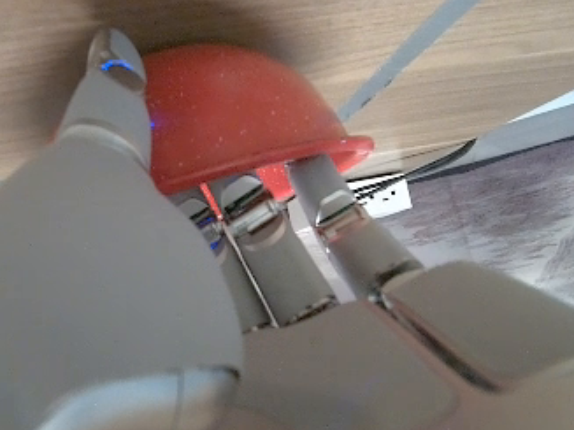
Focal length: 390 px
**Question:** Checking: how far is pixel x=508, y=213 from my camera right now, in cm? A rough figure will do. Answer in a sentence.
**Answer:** Relative to the camera, pixel x=508, y=213 sits at a depth of 63 centimetres.

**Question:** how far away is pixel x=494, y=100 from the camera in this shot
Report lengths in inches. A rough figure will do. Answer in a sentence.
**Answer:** The camera sees pixel x=494, y=100 at a depth of 15 inches.

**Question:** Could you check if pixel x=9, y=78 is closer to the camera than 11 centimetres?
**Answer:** no

